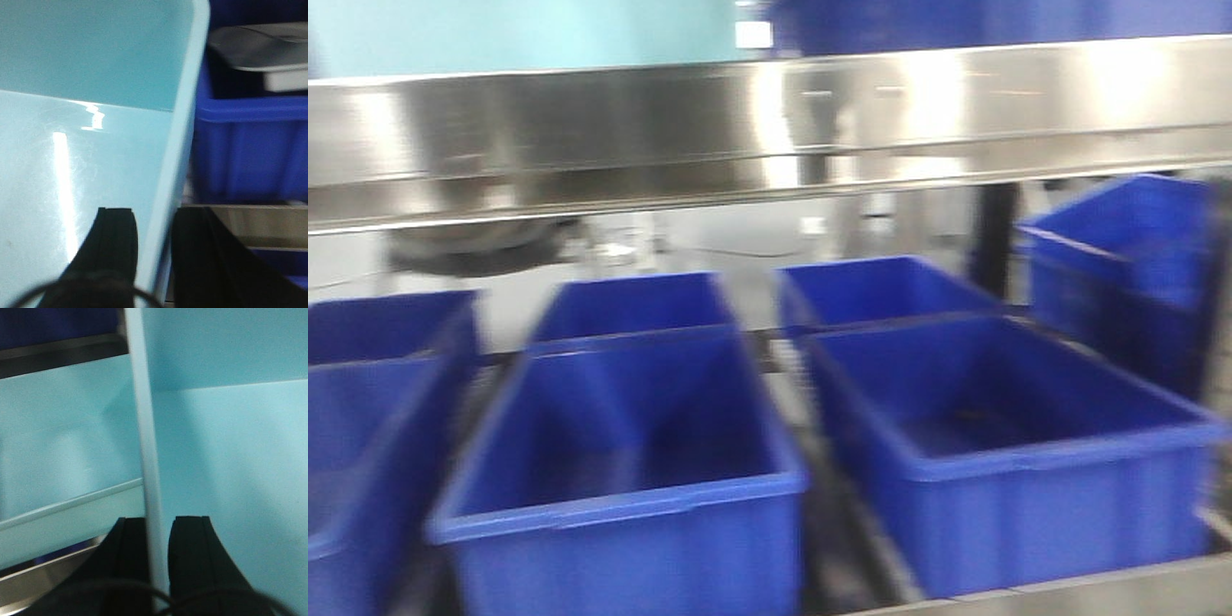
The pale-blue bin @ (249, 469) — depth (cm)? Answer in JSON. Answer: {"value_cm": 20.4}
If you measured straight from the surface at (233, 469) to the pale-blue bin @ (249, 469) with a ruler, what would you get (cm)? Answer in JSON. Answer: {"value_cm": 1.0}
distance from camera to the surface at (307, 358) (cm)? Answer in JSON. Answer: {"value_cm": 21.9}
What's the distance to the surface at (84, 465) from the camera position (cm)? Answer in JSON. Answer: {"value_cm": 45.7}
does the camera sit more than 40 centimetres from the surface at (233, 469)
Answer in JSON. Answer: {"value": false}
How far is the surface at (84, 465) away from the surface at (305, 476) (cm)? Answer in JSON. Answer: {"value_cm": 32.1}
